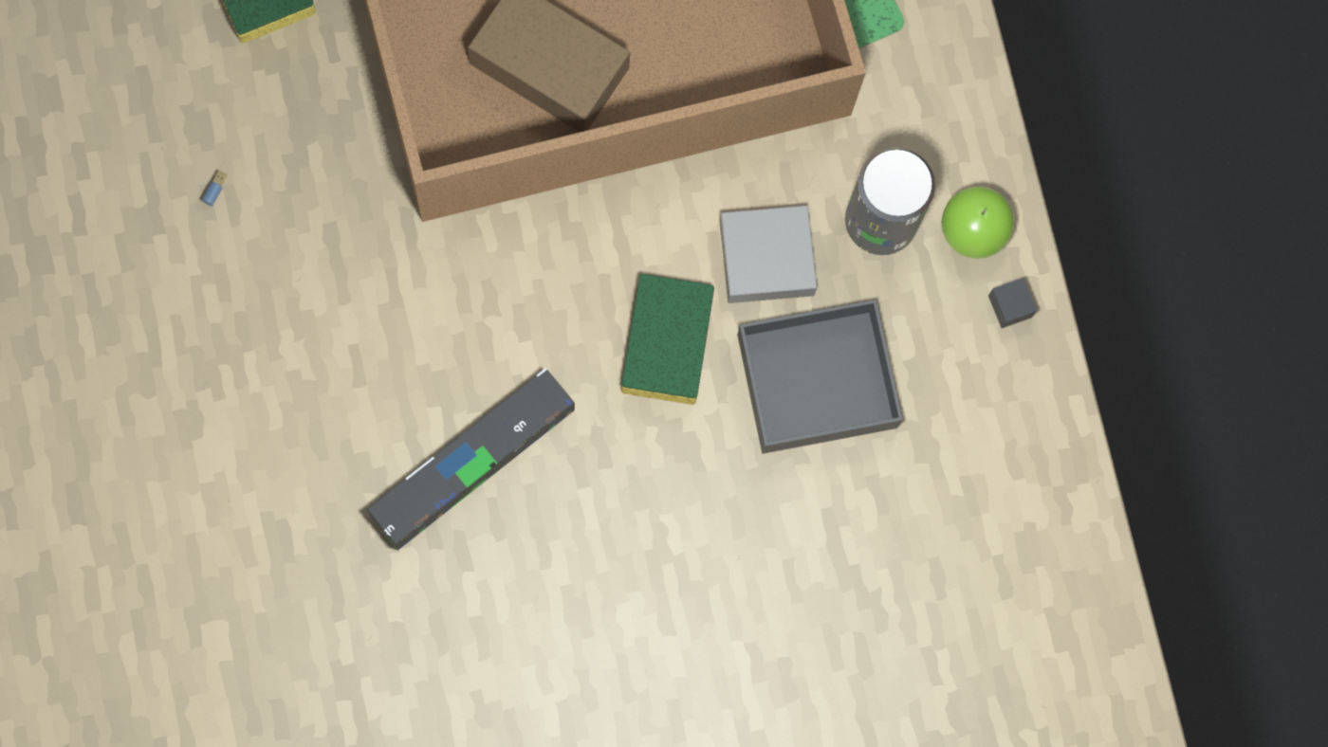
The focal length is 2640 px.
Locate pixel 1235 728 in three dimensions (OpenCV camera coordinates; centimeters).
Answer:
(63.7, 39.6, 293.8)

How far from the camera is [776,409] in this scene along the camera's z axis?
2.330 m

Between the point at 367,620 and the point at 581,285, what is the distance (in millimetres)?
351

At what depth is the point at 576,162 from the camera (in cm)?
230.5

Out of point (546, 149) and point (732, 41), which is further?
point (732, 41)

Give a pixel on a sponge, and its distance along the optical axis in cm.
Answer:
(668, 338), 230.8 cm

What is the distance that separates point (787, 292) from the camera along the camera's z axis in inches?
91.80

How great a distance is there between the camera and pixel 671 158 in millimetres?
2373

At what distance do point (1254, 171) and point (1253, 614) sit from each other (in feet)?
1.707

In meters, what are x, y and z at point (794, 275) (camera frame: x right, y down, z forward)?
(0.115, -0.087, 2.328)

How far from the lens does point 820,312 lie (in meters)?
2.313

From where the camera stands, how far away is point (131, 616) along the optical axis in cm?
227.3

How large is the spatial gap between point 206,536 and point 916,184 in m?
0.685

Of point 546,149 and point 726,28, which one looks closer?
point 546,149

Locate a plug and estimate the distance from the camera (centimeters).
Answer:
(214, 189), 234.5 centimeters

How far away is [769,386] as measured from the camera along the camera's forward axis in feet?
7.657

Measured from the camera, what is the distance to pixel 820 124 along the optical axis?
7.842 feet

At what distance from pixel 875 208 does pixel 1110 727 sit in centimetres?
49.4
